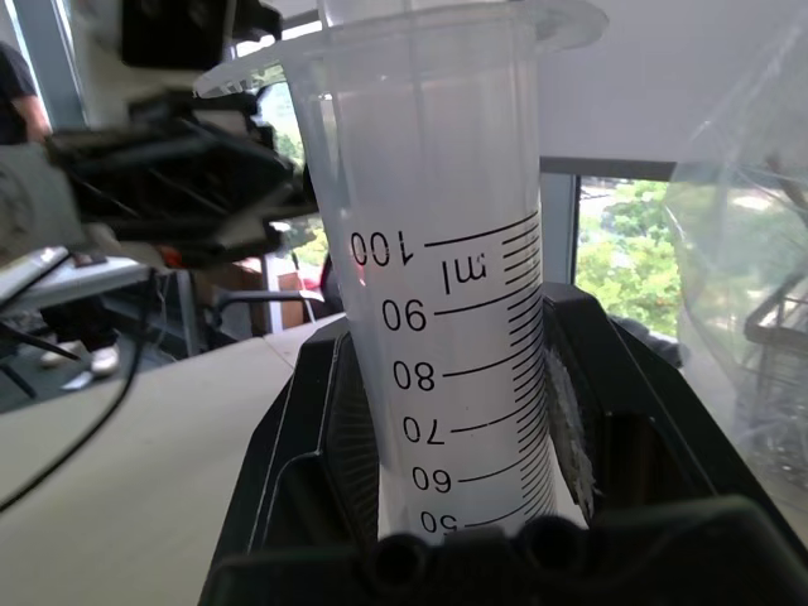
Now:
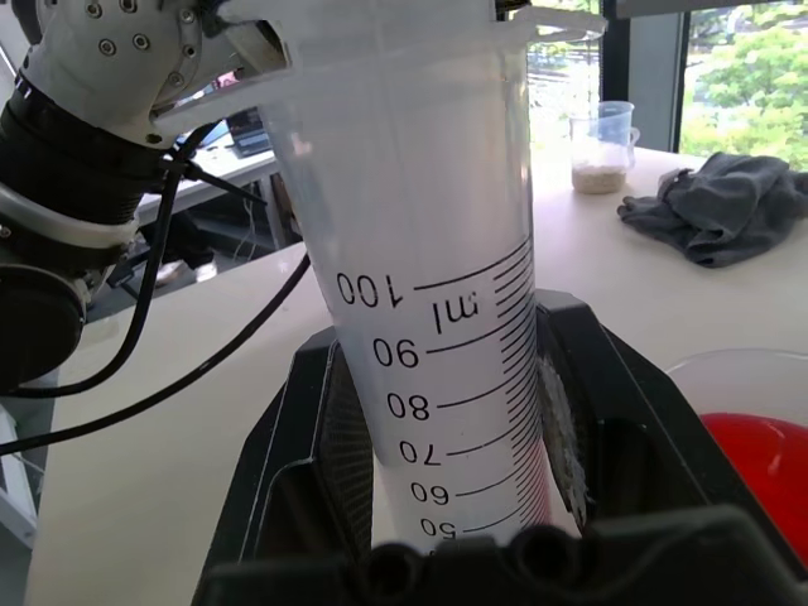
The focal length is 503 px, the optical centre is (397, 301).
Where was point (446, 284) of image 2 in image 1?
moved
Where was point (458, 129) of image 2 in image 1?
moved
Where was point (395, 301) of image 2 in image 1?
moved
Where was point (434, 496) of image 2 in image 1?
moved
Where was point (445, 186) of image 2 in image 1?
moved
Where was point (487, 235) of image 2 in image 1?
moved
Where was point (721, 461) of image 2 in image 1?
on the gripper
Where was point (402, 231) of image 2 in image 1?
moved
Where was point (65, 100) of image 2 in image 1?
out of view
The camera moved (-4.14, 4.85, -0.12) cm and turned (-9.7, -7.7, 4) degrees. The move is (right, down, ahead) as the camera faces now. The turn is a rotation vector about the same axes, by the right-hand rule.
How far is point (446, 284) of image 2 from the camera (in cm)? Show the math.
Match in image 1: it moved, so can't triangulate
Depth by eye: about 6.8 cm
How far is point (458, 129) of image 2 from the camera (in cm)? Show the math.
Match in image 1: it moved, so can't triangulate
Depth by eye: about 6.2 cm
